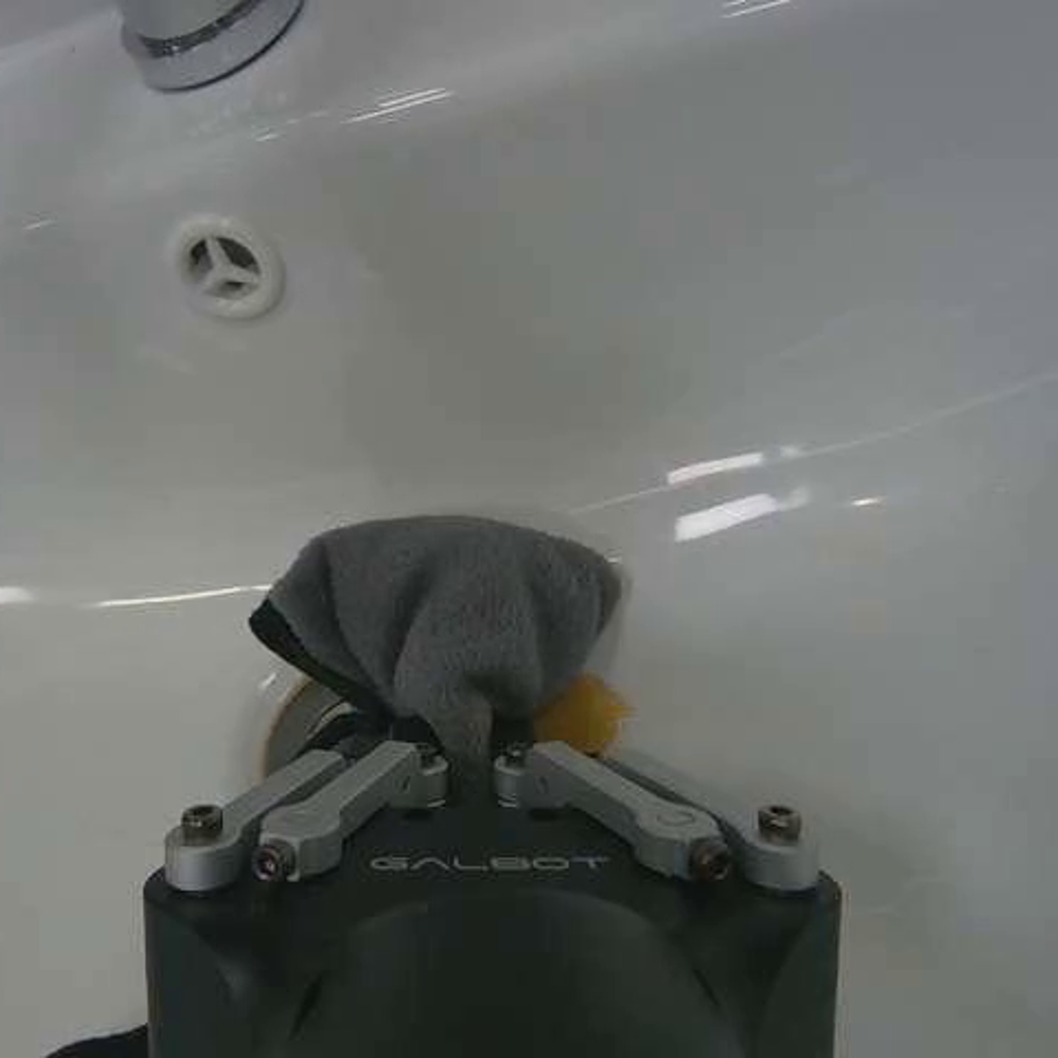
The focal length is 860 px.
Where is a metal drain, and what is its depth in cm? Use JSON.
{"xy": [230, 265], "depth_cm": 21.7}
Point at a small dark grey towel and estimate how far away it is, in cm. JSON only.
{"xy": [455, 622], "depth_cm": 18.2}
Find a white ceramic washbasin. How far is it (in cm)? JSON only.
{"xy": [739, 292], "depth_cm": 19.6}
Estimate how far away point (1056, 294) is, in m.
0.18
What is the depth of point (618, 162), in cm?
18.3
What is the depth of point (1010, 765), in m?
0.18
